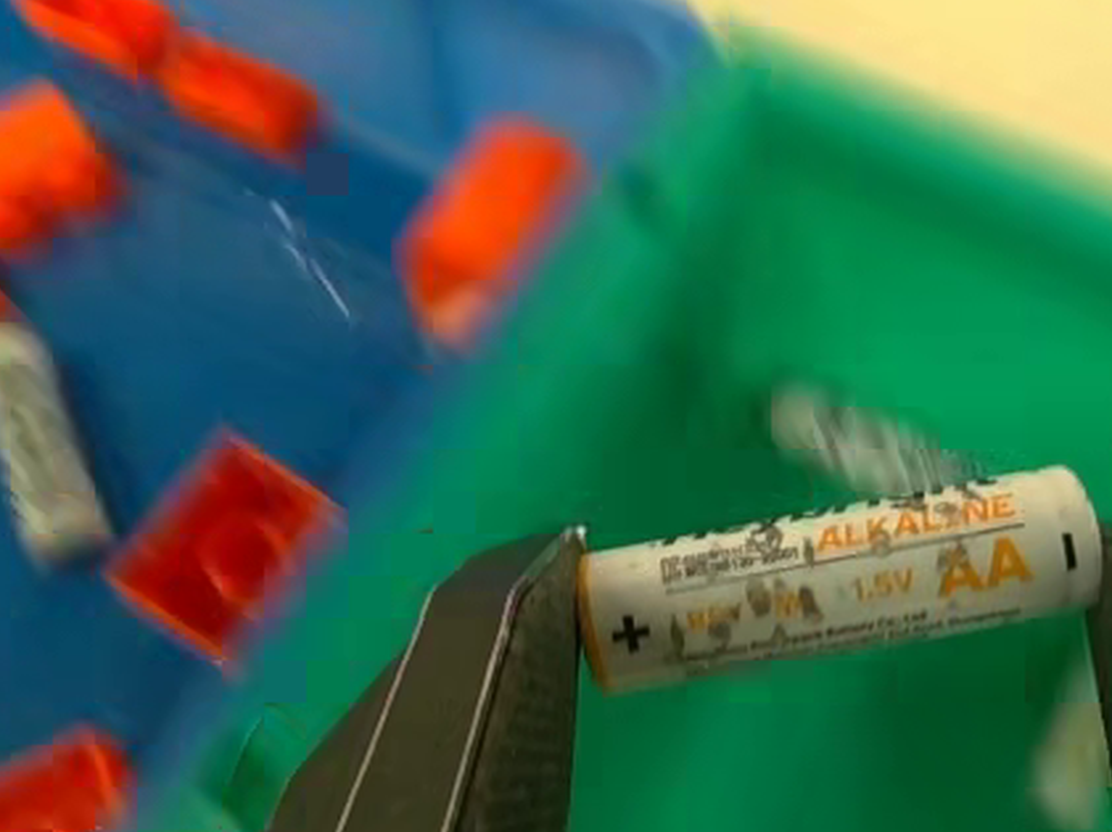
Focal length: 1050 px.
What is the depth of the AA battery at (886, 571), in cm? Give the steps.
Real size ~ 4.8 cm
Endpoints: (581, 628), (1100, 532)
Size in pixels = sqrt((1100 - 581)**2 + (628 - 532)**2) = 528 px
Depth = focal length * real size / size in pixels = 1050 * 4.8 / 528 = 9.5 cm
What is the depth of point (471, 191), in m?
0.184
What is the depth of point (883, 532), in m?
0.094
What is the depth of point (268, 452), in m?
0.192
